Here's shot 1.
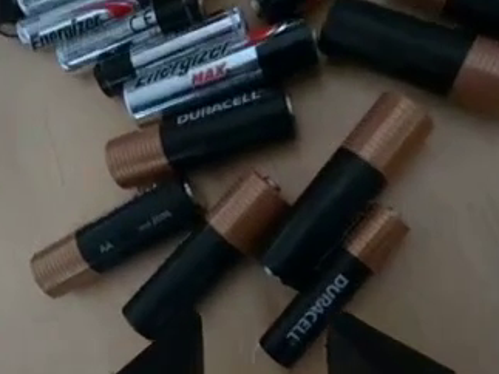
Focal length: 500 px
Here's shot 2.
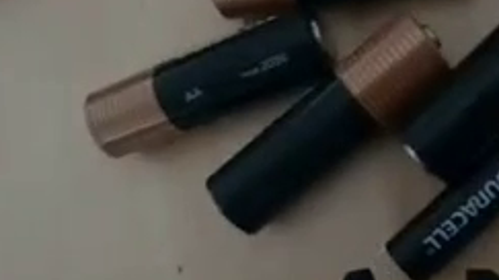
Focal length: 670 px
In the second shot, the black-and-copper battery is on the right.
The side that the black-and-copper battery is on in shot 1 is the left.
